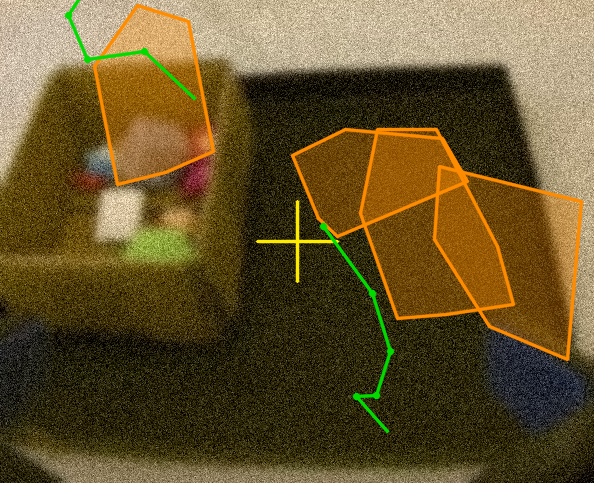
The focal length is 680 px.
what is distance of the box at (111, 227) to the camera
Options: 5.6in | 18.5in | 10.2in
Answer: 18.5in
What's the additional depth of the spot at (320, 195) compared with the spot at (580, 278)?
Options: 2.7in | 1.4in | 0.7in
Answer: 2.7in
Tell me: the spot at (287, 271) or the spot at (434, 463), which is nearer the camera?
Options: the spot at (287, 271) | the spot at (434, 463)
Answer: the spot at (434, 463)
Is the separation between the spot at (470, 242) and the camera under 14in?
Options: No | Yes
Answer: No
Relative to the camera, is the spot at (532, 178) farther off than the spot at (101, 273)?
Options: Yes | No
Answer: Yes
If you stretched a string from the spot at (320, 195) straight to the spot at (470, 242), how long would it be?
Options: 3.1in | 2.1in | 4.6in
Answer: 4.6in
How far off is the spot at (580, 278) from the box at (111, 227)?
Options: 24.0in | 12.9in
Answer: 12.9in
